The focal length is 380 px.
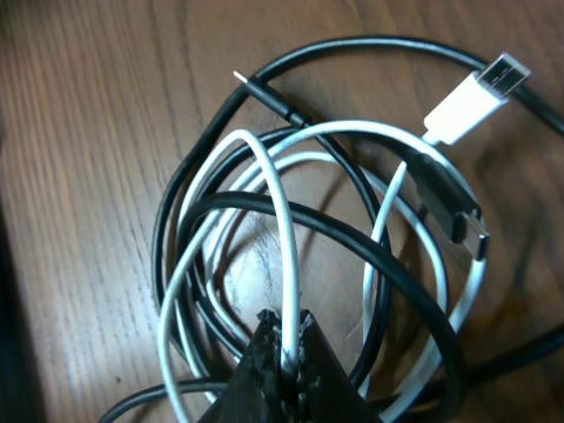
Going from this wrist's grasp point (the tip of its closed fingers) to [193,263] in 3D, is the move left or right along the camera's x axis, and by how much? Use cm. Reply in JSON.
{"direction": "left", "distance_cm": 3.6}

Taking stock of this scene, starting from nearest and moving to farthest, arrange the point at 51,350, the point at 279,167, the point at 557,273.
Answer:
the point at 557,273 → the point at 279,167 → the point at 51,350

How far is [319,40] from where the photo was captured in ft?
0.500

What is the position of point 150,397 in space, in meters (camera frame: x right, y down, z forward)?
(-0.055, 0.078, 0.158)

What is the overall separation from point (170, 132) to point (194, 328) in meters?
0.086

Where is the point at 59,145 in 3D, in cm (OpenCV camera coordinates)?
(-11.3, -3.4, 19.2)

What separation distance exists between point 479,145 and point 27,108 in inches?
8.60

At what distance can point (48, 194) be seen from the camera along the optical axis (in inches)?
7.54

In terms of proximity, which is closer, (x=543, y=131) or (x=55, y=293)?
(x=543, y=131)

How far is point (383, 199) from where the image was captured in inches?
5.23

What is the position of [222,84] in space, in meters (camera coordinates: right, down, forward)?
(-0.026, -0.055, 0.165)

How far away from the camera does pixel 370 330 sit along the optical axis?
12.8 centimetres

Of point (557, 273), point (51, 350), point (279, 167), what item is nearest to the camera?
point (557, 273)

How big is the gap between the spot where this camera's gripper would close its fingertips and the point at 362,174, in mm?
70

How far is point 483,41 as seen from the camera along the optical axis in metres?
0.133

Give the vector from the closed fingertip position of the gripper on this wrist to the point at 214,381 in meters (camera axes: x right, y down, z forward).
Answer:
(-0.010, -0.006, -0.033)

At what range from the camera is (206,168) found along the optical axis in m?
0.159

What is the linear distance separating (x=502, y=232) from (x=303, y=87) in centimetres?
9.0

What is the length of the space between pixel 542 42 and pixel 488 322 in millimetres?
96

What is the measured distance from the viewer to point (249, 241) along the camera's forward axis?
0.155 m

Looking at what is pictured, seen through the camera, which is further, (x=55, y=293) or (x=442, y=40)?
(x=55, y=293)

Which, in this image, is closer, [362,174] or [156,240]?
[362,174]

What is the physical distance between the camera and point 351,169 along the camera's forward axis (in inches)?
5.39

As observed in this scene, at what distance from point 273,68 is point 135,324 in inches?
4.95

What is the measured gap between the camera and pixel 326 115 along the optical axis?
0.149 m

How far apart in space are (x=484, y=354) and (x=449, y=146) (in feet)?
0.233

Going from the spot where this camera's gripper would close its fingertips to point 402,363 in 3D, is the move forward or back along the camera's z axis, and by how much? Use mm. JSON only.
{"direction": "forward", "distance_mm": 38}
